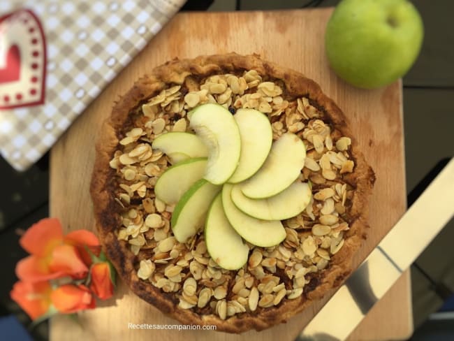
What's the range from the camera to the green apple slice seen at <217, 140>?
about 24.8 in
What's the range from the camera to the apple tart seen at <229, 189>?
about 24.7 in
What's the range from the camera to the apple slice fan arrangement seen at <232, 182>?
about 24.6 in
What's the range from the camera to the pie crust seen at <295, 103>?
about 26.7 in
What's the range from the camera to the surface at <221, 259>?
about 25.1 in
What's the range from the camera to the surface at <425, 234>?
about 25.6 in
